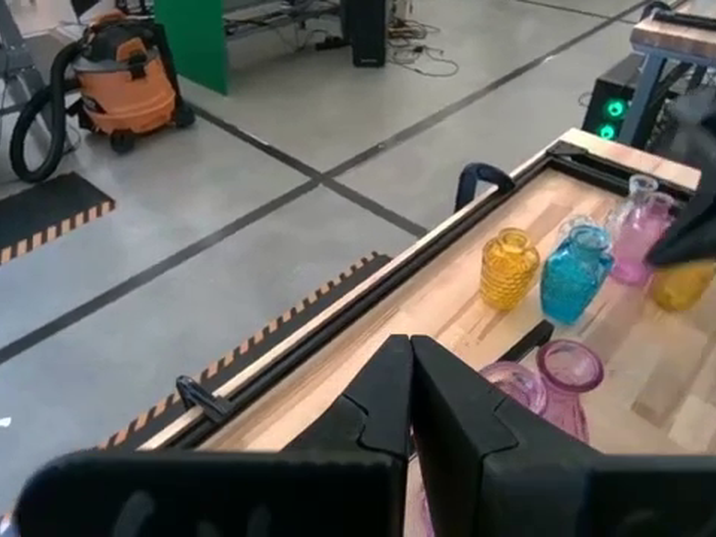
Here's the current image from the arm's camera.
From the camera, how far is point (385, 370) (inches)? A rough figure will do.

About 3 inches from the camera.

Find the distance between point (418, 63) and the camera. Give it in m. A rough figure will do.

The camera is 3.73 metres from point (418, 63).

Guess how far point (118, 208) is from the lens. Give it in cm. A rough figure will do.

I'd say 236 centimetres.

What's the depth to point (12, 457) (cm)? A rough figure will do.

Around 143 centimetres.

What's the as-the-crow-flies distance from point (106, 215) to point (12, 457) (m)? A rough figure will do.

Looks like 1.21 metres.

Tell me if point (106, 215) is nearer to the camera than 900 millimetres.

nope

